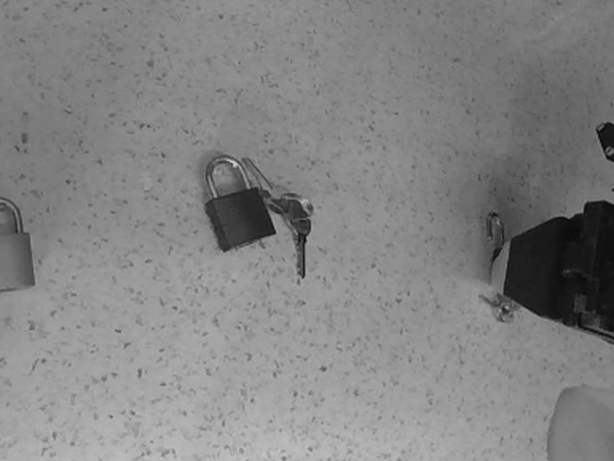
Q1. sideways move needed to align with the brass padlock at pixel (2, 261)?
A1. 10 cm to the left

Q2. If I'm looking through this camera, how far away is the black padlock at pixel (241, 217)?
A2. 33 cm

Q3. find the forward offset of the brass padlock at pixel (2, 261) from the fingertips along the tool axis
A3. 16 cm

